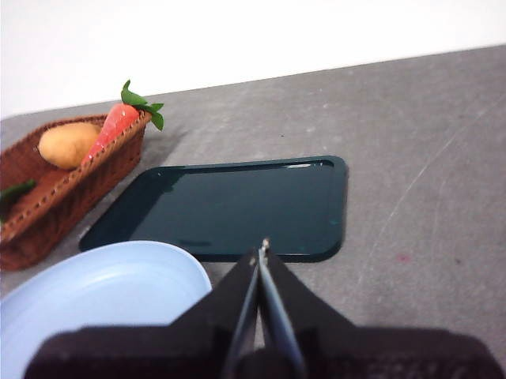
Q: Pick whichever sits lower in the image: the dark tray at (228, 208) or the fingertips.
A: The fingertips.
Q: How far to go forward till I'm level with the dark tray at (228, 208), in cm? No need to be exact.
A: 24 cm.
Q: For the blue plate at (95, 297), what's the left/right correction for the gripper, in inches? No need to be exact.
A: Left: 6 in.
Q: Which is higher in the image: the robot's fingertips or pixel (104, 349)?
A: The robot's fingertips.
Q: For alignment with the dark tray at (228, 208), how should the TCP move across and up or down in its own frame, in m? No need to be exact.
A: Left: 0.03 m / down: 0.08 m.
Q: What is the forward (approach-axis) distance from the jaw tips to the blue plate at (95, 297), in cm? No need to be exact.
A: 15 cm.
